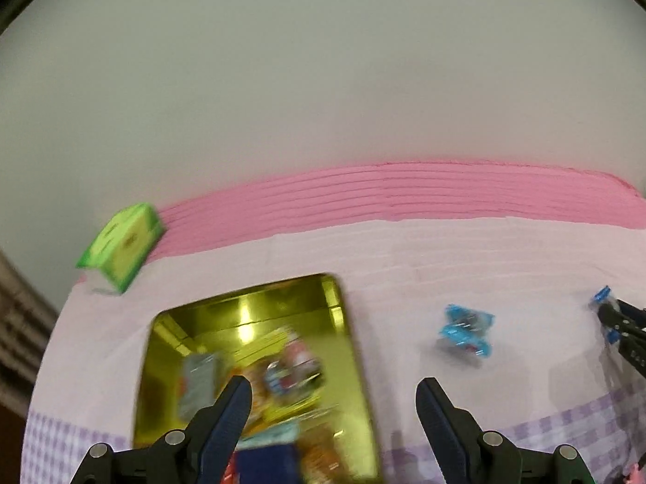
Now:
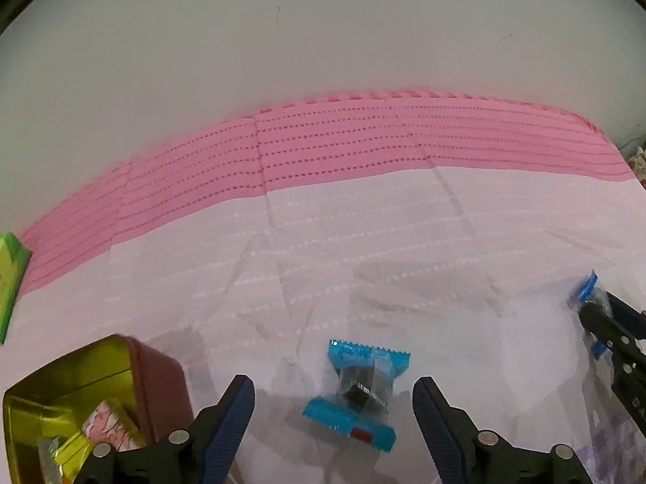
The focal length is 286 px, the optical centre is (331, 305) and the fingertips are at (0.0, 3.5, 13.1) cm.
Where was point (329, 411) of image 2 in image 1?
[453, 332]
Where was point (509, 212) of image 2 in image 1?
[556, 248]
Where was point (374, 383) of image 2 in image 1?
[478, 324]
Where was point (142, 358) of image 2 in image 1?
[342, 293]
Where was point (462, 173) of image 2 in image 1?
[526, 222]
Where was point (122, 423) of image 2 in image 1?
[302, 339]
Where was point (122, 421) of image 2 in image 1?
[301, 339]
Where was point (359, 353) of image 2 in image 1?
[466, 309]
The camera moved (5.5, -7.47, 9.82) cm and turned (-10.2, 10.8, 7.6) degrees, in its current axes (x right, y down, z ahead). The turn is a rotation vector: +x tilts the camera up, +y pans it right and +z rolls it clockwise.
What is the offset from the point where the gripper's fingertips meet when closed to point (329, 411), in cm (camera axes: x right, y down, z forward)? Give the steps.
Match in image 1: (453, 332)
Lens distortion: small
Corrected for the turn = (453, 332) rotated by (10.2, -10.8, -7.6) degrees = (393, 269)
Shift in y = 269 - 411 = -142 px
Pixels from centre = 269 - 305 = -36 px
Depth = (focal length * move down - pixels from centre * move ahead) / shift = (286 * (-7.47) - (-36) * 9.82) / (-142) = (-2136.42 - (-353.52)) / (-142) = -1782.9 / (-142) = 12.6 cm
Right of the camera: about -0.1 cm
Down from the camera: about 4.9 cm
From the fingertips = (right, down, depth) - fingertips = (-0.1, 4.9, 12.6) - (0.0, 3.5, 13.1) = (-0.1, 1.4, -0.5) cm
Between the fingers? maybe
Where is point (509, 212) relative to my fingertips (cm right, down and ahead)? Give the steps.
Match in image 1: (556, 248)
Lens distortion: too large to triangulate
Depth by eye: about 20.1 cm
Right of the camera: about 15.2 cm
Down from the camera: about -7.9 cm
From the fingertips = (right, down, depth) - fingertips = (15.2, -7.9, 20.1) - (0.0, 3.5, 13.1) = (15.2, -11.4, 7.0) cm
Between the fingers? no
